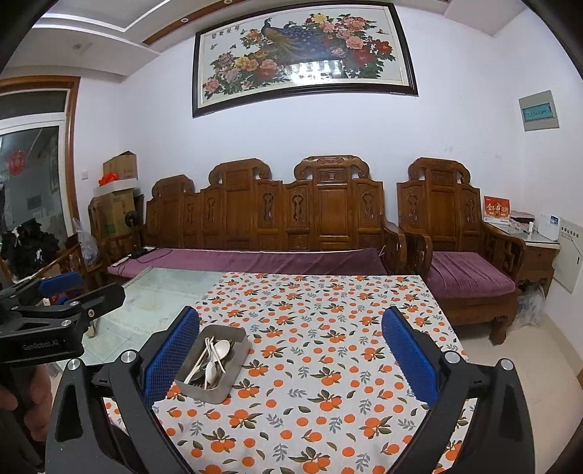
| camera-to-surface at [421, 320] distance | 0.56 metres |
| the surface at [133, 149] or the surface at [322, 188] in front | the surface at [322, 188] |
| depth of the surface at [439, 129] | 1.25 metres |
